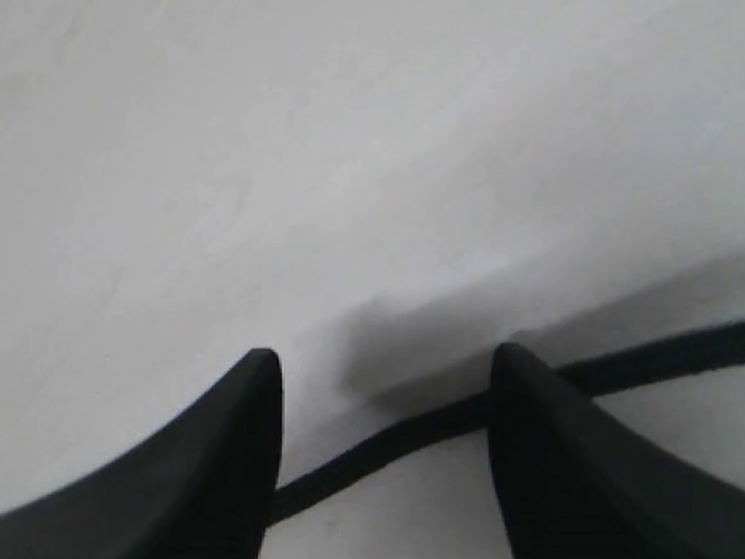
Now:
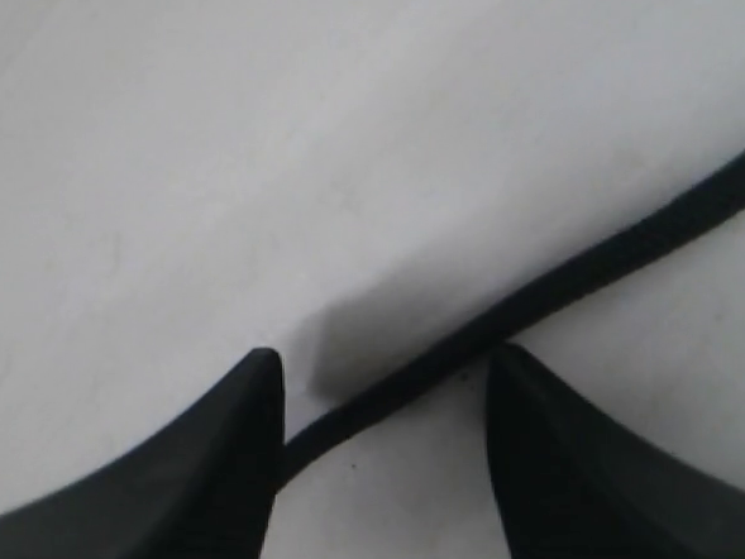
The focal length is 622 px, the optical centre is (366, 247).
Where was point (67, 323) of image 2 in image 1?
[199, 262]
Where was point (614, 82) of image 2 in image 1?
out of view
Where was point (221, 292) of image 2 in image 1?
[354, 255]
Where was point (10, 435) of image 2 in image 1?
[124, 361]
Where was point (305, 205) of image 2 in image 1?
[453, 181]
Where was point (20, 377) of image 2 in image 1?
[144, 307]
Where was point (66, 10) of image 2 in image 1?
out of view
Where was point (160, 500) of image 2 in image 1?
on the gripper
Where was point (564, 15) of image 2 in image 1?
out of view
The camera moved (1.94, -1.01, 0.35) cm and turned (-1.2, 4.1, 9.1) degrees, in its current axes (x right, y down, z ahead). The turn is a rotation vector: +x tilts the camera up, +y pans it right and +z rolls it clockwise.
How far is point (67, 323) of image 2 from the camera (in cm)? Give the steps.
Same point in image 1: (199, 262)
Lens distortion: small
Without the rotation = (199, 262) rotated by (1.2, -4.1, -9.1) degrees = (154, 280)
Shift in x = 154 − 67 = 87 px
Pixels from centre = 154 − 366 = -212 px
Depth = (focal length × move right − pixels from centre × move ahead) ÷ shift = (622 × 1.94 − (-212) × 0.35) ÷ 87 = (1206.68 − (-74.2)) ÷ 87 = 1280.88 ÷ 87 = 14.7 cm
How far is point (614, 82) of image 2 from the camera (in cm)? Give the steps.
Same point in image 1: out of view, so can't triangulate
Depth by eye ≈ 11.3 cm
